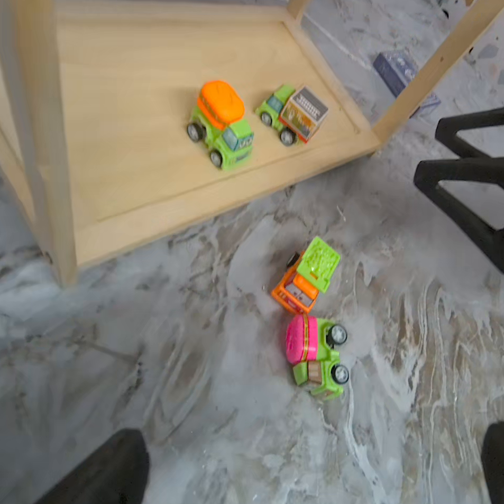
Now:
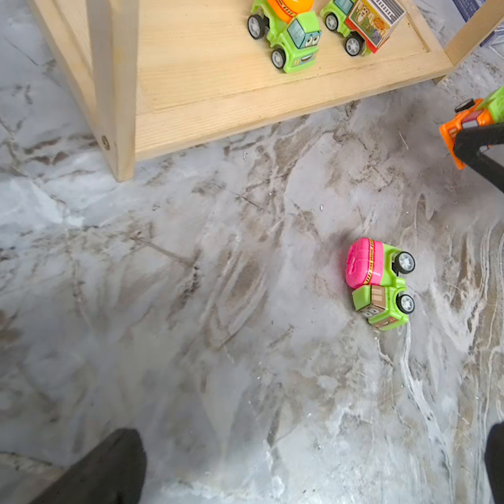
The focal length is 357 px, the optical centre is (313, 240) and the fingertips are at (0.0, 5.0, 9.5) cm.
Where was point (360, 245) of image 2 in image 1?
[295, 323]
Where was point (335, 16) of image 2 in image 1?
[268, 114]
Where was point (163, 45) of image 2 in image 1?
[105, 157]
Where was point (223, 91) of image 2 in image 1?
[165, 193]
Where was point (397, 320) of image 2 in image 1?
[334, 392]
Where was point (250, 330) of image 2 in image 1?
[195, 419]
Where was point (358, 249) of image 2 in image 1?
[294, 327]
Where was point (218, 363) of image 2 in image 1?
[162, 457]
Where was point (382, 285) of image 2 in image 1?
[317, 359]
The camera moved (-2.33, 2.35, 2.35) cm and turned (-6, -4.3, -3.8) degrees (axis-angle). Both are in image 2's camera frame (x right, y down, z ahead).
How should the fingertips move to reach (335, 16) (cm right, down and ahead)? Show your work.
In image 1: (268, 114)
Lens distortion: small, but non-square pixels can throw off triangulation
Estimated depth ≈ 26.0 cm
Right of the camera ≈ 1.6 cm
Down from the camera ≈ -15.3 cm
From the fingertips = (right, down, depth) - fingertips = (1.6, -15.3, 26.0) - (0.0, 5.0, 9.5) = (1.6, -20.3, 16.5) cm
Between the fingers? no
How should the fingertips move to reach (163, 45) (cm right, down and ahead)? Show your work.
In image 1: (105, 157)
Lens distortion: small, but non-square pixels can throw off triangulation
Estimated depth ≈ 19.9 cm
Right of the camera ≈ -8.4 cm
Down from the camera ≈ -10.2 cm
From the fingertips = (right, down, depth) - fingertips = (-8.4, -10.2, 19.9) - (0.0, 5.0, 9.5) = (-8.4, -15.2, 10.4) cm
Between the fingers? no
